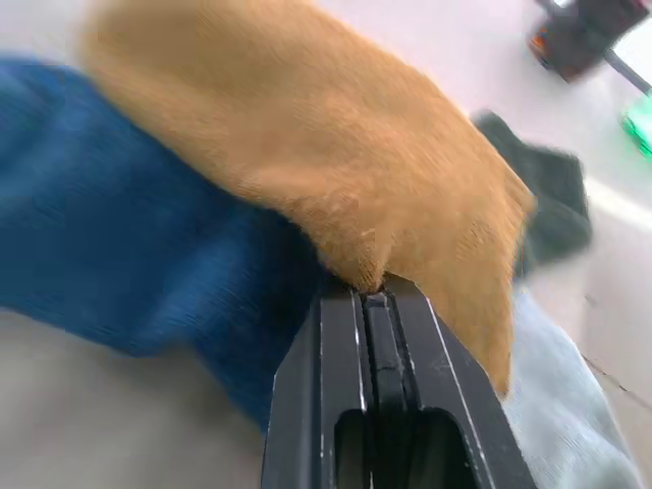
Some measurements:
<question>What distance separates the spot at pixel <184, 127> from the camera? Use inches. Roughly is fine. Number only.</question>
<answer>4</answer>
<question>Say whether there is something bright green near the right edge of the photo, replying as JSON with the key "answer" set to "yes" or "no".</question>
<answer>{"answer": "yes"}</answer>
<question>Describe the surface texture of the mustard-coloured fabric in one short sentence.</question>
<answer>It has a soft, fuzzy texture.</answer>
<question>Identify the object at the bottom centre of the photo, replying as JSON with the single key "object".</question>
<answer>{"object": "black gripper"}</answer>
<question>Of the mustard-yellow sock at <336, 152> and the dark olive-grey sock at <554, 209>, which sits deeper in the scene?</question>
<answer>dark olive-grey sock</answer>
